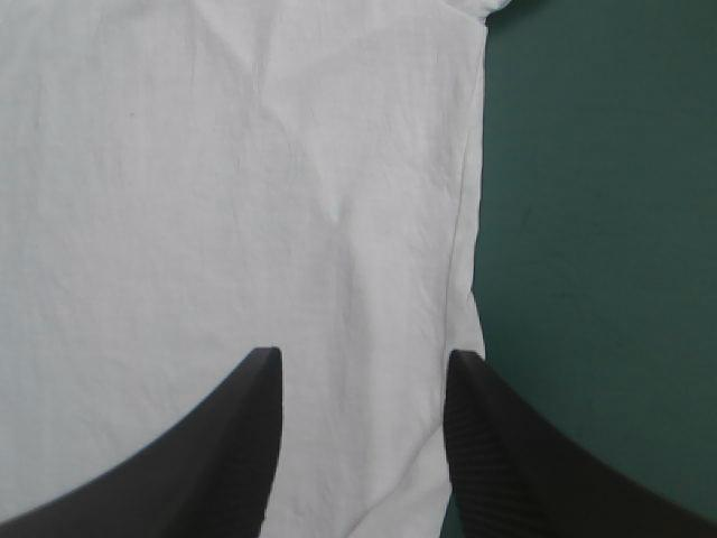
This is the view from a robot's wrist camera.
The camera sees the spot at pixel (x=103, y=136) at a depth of 351 millimetres.
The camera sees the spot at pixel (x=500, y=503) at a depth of 83 millimetres.
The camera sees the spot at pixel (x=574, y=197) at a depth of 295 millimetres.
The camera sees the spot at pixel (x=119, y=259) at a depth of 333 millimetres.
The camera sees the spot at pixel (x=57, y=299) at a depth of 337 millimetres.
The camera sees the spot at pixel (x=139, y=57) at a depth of 356 millimetres.
